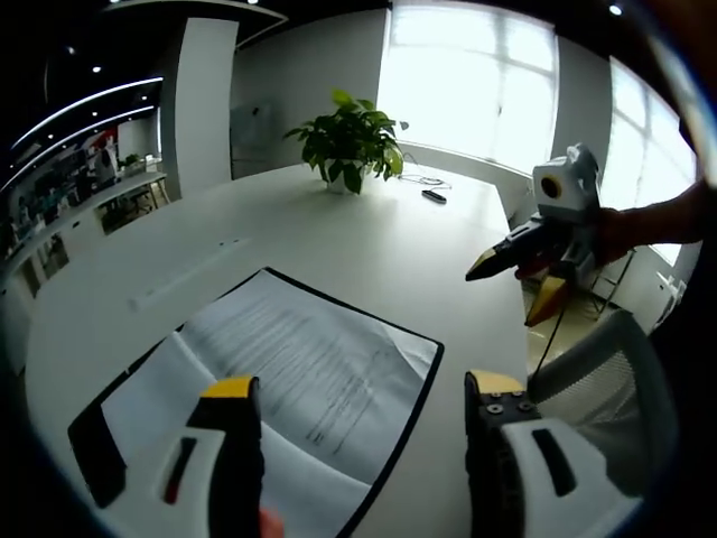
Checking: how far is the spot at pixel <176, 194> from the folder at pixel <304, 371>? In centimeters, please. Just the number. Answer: 291.4
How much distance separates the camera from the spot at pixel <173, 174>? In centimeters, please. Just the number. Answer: 188.5
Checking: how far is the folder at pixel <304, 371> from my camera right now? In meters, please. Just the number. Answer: 0.232
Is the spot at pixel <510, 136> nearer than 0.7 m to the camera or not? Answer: nope
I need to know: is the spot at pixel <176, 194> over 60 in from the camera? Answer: yep
